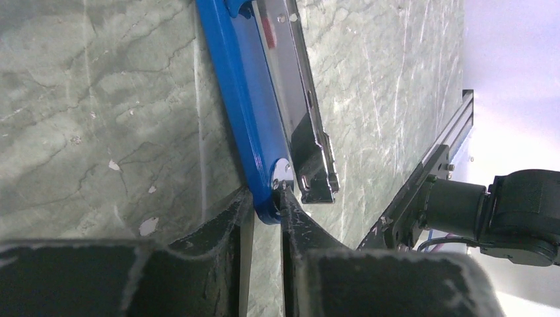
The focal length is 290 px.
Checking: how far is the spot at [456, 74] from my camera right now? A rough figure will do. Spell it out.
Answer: forty-three centimetres
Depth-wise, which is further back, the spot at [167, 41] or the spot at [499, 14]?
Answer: the spot at [499, 14]
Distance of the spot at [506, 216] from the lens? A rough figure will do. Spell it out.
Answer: twenty-seven centimetres
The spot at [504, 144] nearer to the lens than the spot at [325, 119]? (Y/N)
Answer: N
